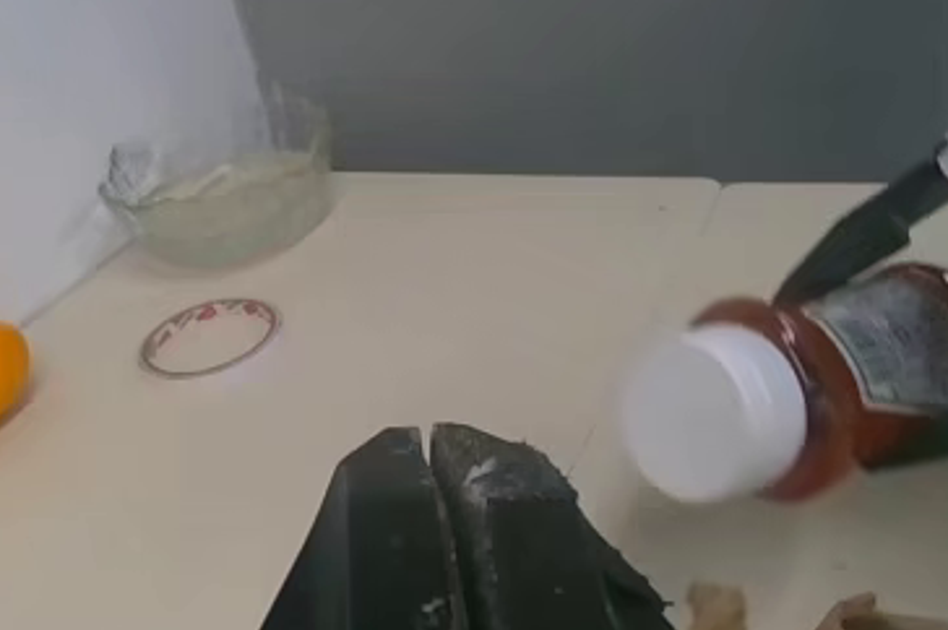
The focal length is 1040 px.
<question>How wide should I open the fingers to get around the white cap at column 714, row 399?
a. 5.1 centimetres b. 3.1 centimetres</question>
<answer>a. 5.1 centimetres</answer>
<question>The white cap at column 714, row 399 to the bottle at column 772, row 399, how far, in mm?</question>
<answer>15 millimetres</answer>
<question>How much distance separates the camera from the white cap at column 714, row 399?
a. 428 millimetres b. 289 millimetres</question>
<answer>b. 289 millimetres</answer>
